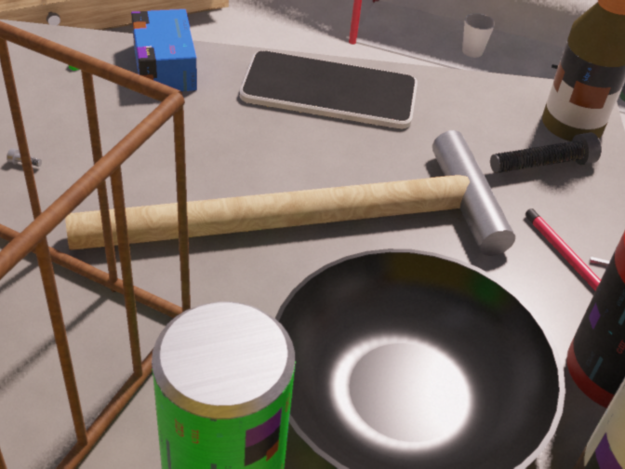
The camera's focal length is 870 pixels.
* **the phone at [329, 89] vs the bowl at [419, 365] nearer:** the bowl
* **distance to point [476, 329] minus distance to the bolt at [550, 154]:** -124 millimeters
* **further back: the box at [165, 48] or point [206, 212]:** the box at [165, 48]
